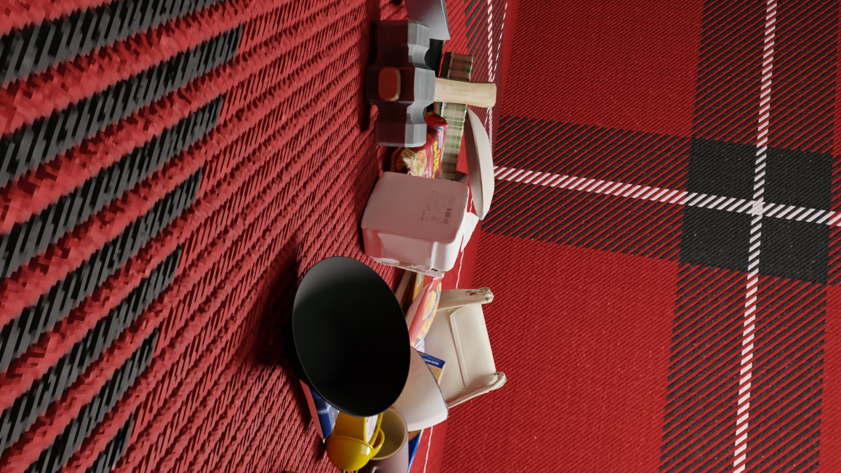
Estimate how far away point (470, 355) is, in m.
1.111
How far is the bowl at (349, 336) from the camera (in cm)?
47.3
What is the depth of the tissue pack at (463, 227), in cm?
110.6
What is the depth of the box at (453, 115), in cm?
94.1
